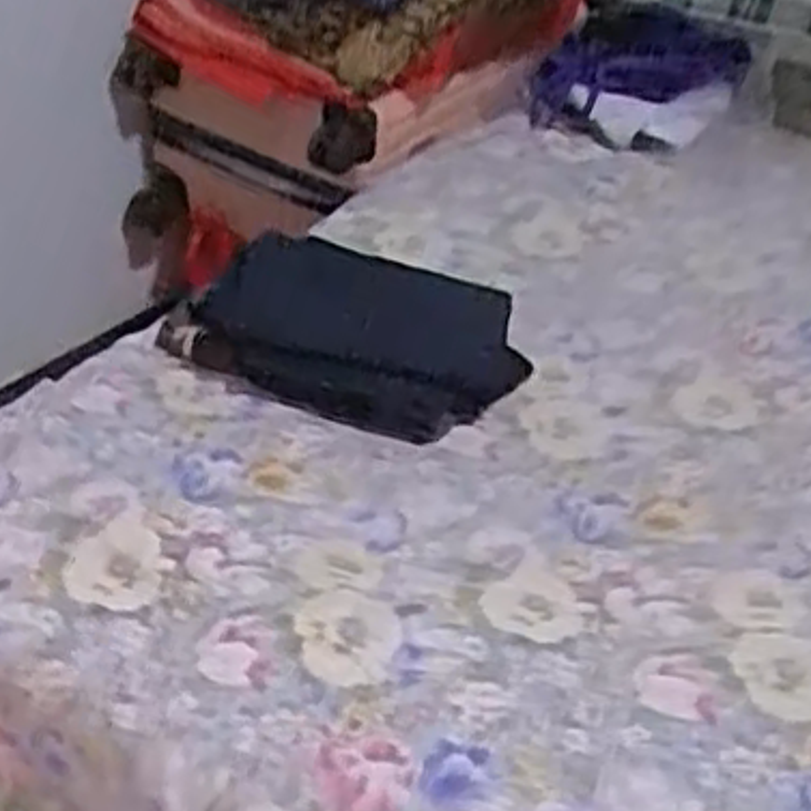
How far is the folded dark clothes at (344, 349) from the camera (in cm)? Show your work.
Opposite edges: (203, 293), (523, 383)
True size ≈ 34.6 cm
Apparent size = √((523 − 203)² + (383 − 293)²) = 332 px
Focal length ≈ 1270 px
Distance = focal length × true size ÷ apparent size = 1270 × 34.6 ÷ 332 = 132.4 cm
